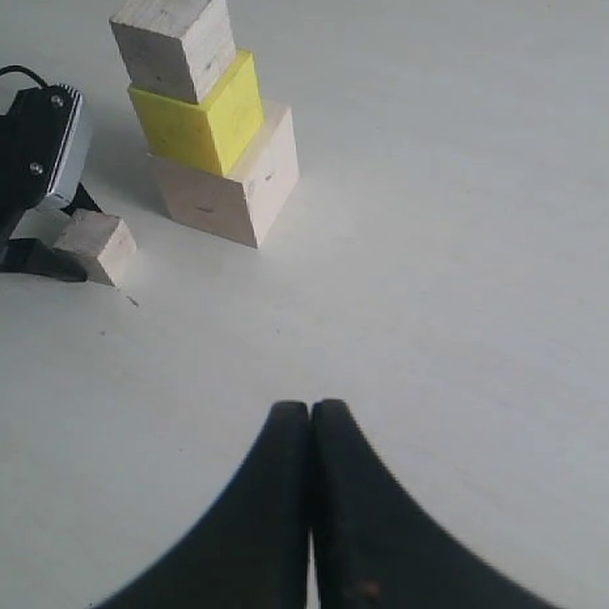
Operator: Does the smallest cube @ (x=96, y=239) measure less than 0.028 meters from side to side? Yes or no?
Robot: No.
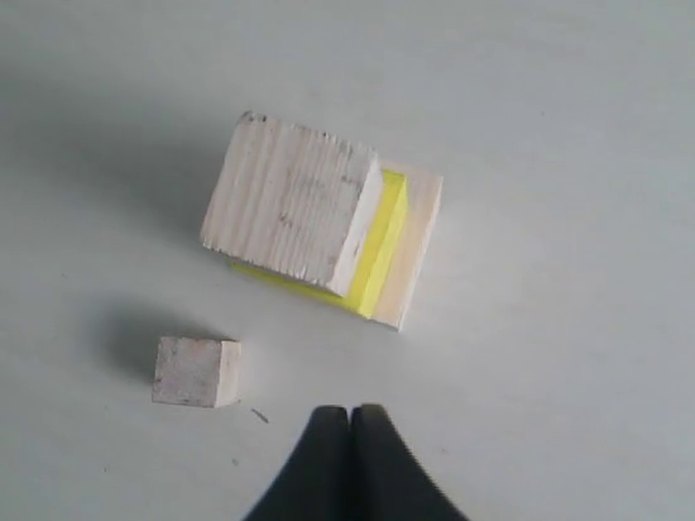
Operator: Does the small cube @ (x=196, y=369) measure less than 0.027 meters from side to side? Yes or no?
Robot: No.
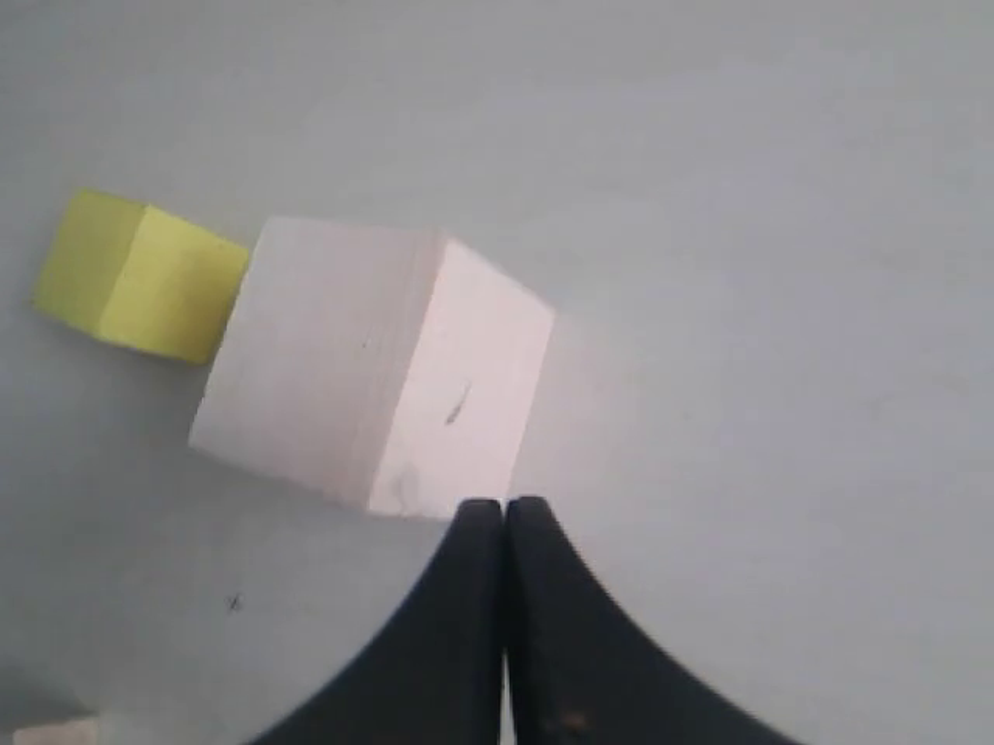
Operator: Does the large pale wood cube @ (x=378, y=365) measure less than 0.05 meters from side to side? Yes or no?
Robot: No.
